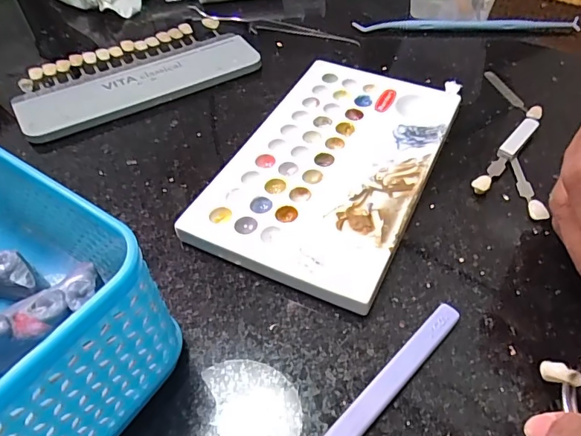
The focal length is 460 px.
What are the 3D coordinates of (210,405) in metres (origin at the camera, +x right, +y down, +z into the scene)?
(-0.029, 0.068, 0.167)

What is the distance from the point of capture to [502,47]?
0.320 metres

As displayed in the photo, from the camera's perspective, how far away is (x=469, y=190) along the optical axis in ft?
0.750

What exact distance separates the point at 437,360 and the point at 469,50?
238mm

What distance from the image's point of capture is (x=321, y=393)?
0.167m

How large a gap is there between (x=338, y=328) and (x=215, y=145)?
132mm

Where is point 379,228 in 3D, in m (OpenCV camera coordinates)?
(0.040, 0.005, 0.202)

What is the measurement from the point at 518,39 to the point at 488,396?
274mm

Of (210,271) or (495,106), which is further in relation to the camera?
(495,106)

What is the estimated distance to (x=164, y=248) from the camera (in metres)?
0.216

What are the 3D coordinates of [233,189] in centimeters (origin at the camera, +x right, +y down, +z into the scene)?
(-2.7, -1.4, 22.4)

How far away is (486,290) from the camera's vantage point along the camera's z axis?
19.1 centimetres

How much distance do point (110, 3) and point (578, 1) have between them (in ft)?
1.216

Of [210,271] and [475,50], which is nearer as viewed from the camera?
[210,271]

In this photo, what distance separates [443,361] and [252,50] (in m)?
0.237

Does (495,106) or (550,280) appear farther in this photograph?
(495,106)

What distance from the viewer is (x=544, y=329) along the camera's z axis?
17.8cm

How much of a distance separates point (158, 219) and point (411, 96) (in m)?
0.159

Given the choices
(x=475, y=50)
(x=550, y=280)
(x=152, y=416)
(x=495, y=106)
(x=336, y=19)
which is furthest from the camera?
(x=336, y=19)

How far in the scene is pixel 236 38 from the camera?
0.329 meters

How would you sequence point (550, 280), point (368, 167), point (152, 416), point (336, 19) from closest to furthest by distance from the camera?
point (152, 416), point (550, 280), point (368, 167), point (336, 19)

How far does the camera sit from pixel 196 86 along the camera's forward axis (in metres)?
0.294

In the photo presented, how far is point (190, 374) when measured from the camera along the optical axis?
17.4 cm
